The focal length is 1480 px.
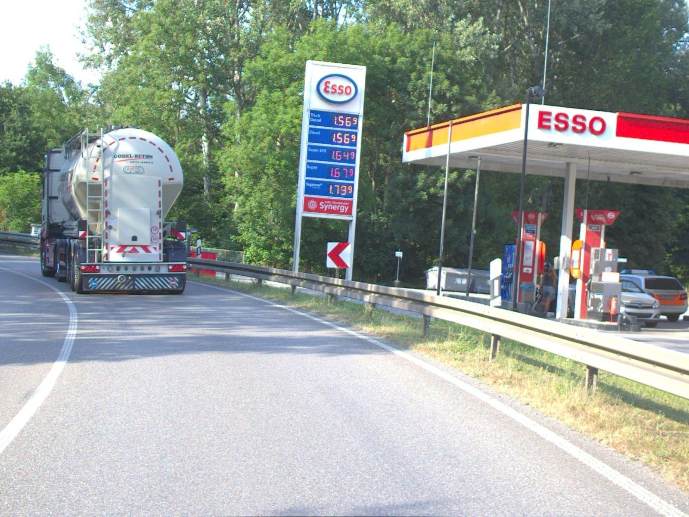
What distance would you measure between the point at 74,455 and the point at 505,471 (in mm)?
2976

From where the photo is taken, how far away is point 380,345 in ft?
65.1

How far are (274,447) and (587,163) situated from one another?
3384 centimetres

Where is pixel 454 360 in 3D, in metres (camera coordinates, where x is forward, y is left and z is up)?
(17.36, -1.30, -1.19)

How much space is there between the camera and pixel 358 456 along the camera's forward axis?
33.5 ft

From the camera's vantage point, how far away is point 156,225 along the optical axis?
33.0 meters

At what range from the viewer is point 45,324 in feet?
77.0

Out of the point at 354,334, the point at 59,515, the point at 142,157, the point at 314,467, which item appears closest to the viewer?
the point at 59,515

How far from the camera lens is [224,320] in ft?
82.3

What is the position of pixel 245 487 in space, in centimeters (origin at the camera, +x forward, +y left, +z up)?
(888, 59, -137)

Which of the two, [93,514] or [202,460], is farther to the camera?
[202,460]

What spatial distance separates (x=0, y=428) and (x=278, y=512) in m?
3.96

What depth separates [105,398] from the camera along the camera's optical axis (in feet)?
44.1

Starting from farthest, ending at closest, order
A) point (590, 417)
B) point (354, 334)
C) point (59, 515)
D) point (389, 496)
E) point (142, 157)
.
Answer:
point (142, 157), point (354, 334), point (590, 417), point (389, 496), point (59, 515)

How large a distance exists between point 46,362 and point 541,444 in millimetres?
7819

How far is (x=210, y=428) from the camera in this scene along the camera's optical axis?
11.5 m

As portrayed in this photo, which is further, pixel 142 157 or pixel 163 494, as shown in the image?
pixel 142 157

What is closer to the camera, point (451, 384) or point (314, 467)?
point (314, 467)

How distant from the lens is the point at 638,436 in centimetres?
1113

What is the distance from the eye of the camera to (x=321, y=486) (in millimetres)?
8887

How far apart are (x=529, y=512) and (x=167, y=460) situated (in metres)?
2.81

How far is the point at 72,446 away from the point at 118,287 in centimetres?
2265

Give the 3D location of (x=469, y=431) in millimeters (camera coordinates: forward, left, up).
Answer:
(11501, -969, -1337)
